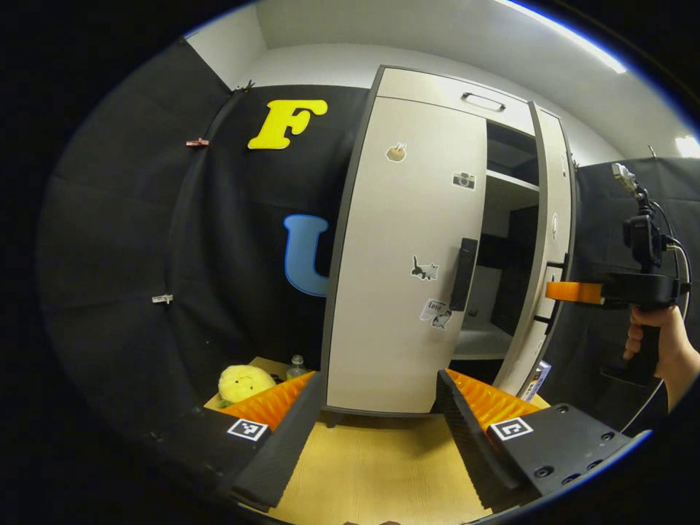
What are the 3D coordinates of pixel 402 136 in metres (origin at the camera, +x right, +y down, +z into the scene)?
(0.095, -0.284, 0.392)

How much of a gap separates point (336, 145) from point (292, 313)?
2.380 feet

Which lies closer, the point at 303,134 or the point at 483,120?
the point at 483,120

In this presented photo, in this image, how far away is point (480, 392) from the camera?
9.7 cm

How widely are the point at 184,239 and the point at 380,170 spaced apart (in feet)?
2.651

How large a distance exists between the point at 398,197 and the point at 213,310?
865mm

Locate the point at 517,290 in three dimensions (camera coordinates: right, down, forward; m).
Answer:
(0.504, 0.096, 0.571)

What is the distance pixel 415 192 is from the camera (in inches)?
15.67

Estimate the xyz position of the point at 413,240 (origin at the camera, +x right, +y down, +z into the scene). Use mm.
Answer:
(113, -46, 405)

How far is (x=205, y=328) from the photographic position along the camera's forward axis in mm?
834

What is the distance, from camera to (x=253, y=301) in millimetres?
833

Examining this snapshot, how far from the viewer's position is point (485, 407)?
81 mm

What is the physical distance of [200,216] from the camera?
0.778m

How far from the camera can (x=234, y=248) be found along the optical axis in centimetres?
80.8

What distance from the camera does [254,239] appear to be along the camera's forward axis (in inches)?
31.80

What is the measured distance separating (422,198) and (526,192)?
31.1 centimetres

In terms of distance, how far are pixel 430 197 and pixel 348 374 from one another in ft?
1.431

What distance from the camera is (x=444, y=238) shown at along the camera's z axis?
0.399 meters

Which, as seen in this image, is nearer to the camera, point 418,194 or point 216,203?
point 418,194

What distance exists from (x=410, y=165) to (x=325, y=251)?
0.482m

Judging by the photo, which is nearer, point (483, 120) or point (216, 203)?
point (483, 120)
